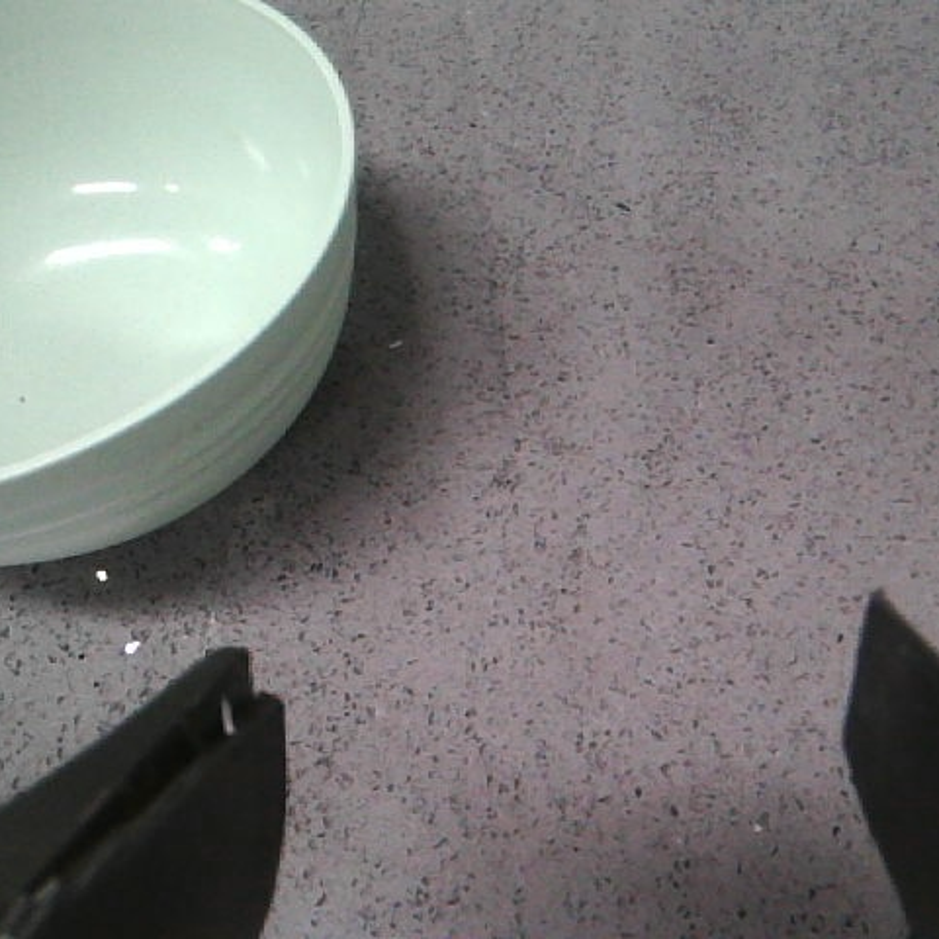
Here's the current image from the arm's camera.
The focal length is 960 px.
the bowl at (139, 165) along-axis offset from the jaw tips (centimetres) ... 25
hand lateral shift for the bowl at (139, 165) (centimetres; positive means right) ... -14
